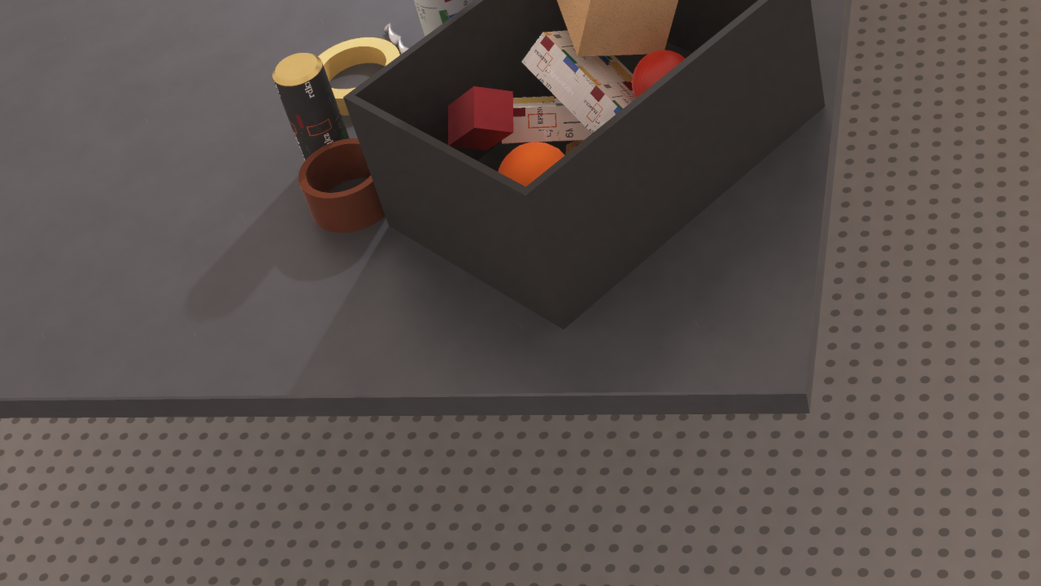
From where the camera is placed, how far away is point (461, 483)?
2592 mm

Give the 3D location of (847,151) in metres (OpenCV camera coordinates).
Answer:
(0.495, -0.214, 2.902)

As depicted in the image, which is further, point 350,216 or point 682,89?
point 350,216

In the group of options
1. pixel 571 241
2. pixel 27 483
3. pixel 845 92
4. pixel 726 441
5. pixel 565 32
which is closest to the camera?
pixel 571 241

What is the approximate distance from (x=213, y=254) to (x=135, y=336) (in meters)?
0.126

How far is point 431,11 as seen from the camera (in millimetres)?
2032

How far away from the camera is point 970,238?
106.92 inches

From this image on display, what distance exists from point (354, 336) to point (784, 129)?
0.474m

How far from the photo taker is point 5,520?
2728 millimetres

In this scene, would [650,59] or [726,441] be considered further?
[726,441]

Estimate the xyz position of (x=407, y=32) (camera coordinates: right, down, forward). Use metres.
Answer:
(-0.129, -0.299, 2.196)

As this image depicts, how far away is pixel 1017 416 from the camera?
246.8 cm

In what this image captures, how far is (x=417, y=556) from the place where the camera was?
2517mm

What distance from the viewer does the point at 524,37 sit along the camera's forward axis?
197.1 centimetres

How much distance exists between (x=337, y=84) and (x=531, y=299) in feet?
1.554

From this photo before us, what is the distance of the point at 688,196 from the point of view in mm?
1847

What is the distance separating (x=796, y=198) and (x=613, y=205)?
200 mm

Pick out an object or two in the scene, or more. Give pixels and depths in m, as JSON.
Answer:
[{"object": "block", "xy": [481, 118], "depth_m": 1.855}, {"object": "can", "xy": [309, 102], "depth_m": 1.960}]
